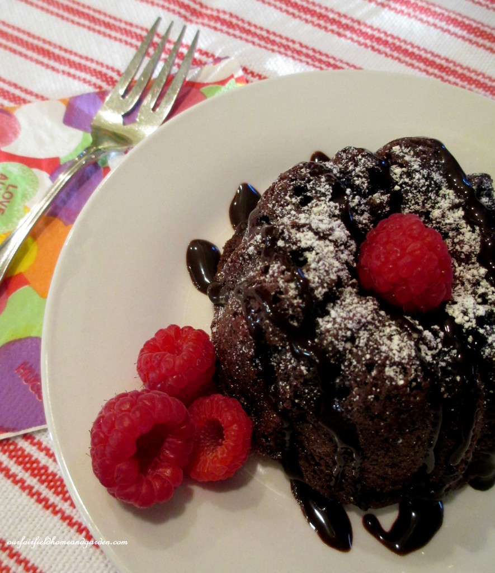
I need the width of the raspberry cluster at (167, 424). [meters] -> 0.035 meters
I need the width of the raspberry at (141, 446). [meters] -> 0.021 meters
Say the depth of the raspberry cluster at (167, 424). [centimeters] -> 13.3 centimeters
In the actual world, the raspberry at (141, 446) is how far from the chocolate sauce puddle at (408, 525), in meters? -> 0.059 meters
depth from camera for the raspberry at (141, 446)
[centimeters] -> 13.6 centimeters
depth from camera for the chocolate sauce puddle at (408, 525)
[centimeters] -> 14.8 centimeters
